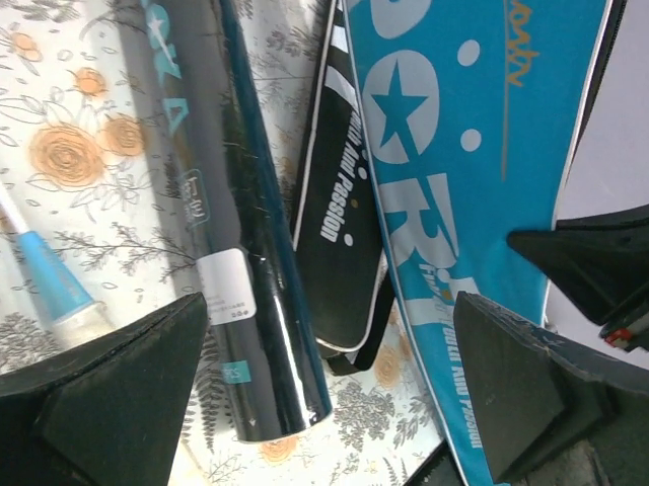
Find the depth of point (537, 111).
about 263 millimeters
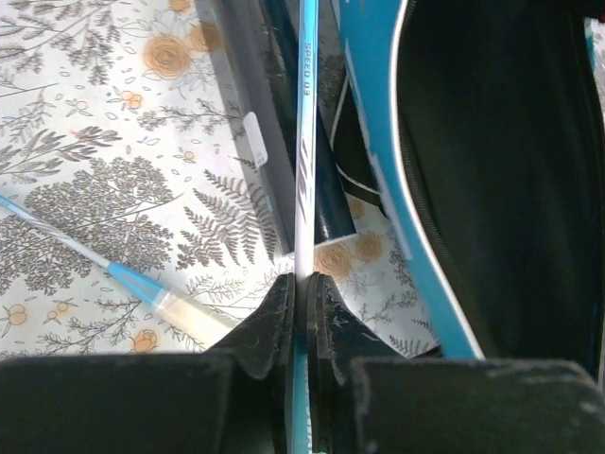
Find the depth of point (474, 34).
about 314 millimeters
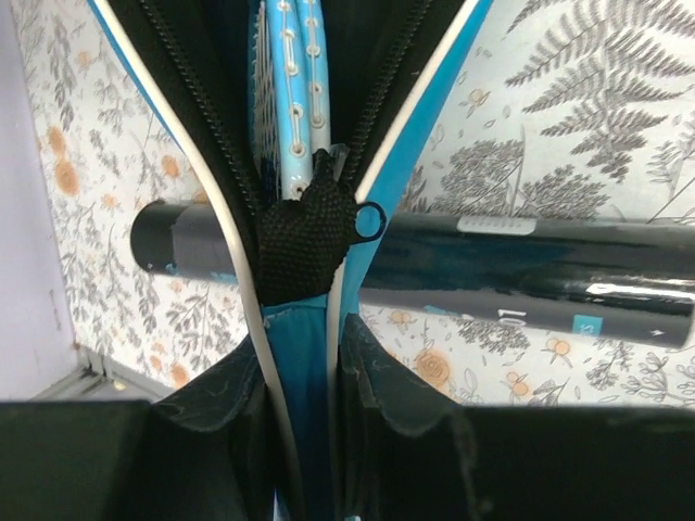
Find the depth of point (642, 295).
about 240 millimeters
